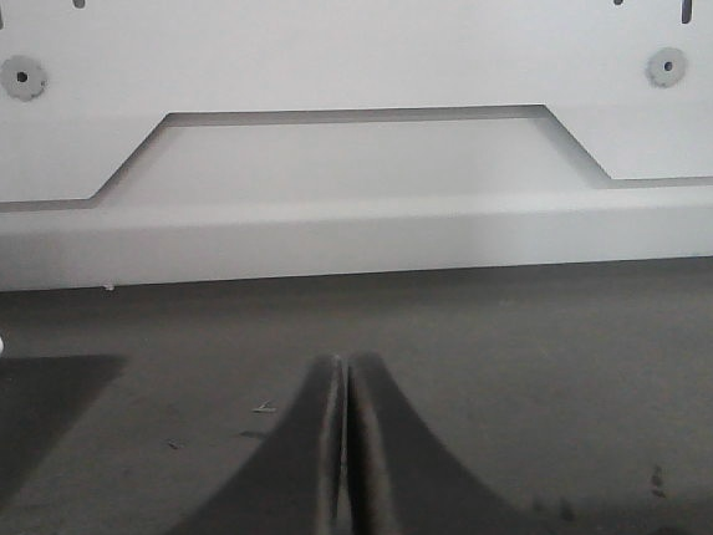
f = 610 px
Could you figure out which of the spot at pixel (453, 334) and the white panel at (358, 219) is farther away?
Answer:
white panel at (358, 219)
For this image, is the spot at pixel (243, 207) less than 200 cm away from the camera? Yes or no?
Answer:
yes
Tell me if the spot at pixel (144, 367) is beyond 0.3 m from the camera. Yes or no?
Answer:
yes
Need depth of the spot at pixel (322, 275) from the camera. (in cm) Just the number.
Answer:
88.9
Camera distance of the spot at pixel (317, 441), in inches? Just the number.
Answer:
3.3
